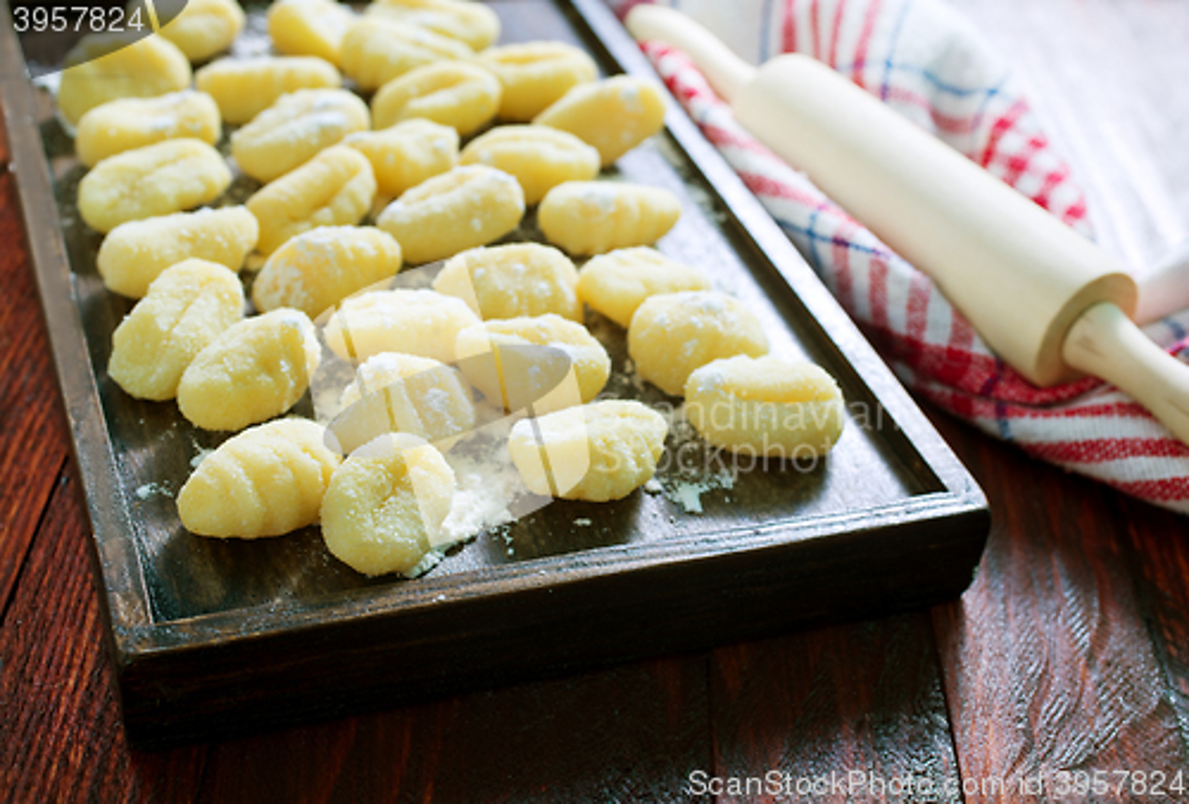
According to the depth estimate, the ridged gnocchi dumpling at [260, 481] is 0.33 metres from the camera.
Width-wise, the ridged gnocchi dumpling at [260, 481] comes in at 0.02 metres.
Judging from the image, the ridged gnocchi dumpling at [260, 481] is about 0.03 metres long.
